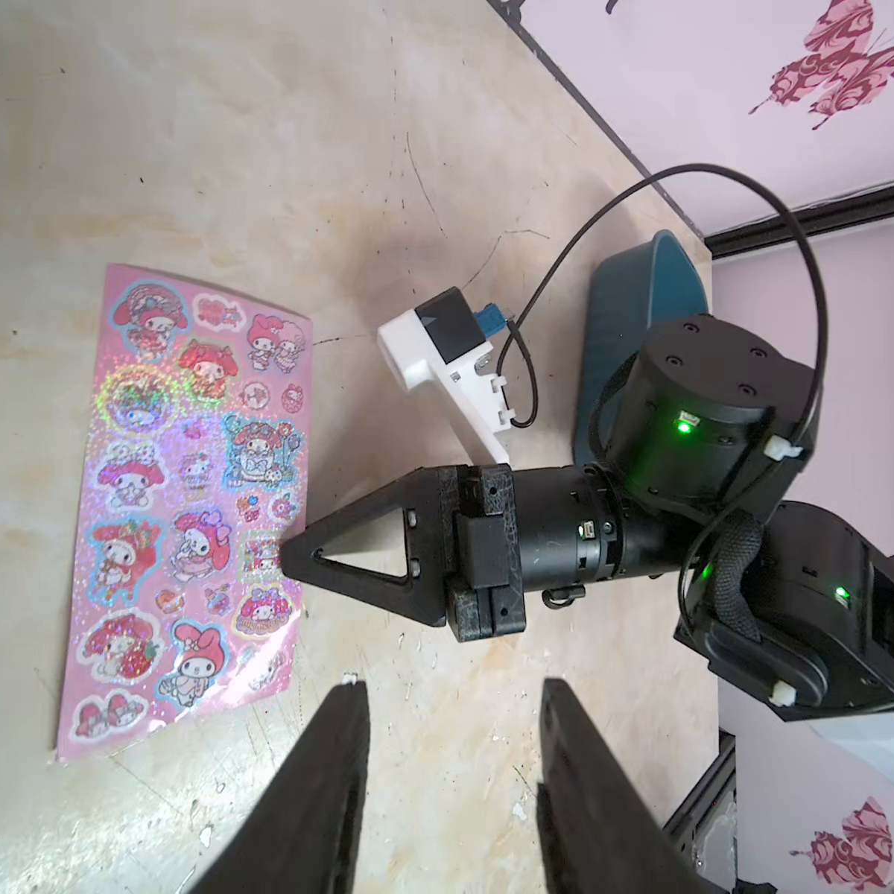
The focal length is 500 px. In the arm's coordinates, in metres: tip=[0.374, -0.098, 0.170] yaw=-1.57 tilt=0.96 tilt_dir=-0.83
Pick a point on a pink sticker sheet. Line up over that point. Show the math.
Pink sticker sheet: at (187, 606)
Spot straight below the gripper: (168, 595)
Offset right in the picture ≈ 0.008 m
Offset up in the picture ≈ -0.006 m
Picture right, in the arm's axes = (cos(yaw), sin(yaw)) = (cos(-1.57), sin(-1.57)) = (0.001, -1.000)
Picture up, in the arm's axes = (-sin(yaw), cos(yaw)) = (1.000, 0.001)
Move = offset right × picture right + offset up × picture up = 0.008 × (0.001, -1.000) + (-0.006) × (1.000, 0.001) = (-0.006, -0.008) m
New position = tip + move = (0.374, -0.098) + (-0.006, -0.008) = (0.368, -0.106) m
Distance to move = √((-0.006)² + (-0.008)²) = 0.010 m
Lined up before the move (within 0.02 m)? 0.010 < 0.02, so yes
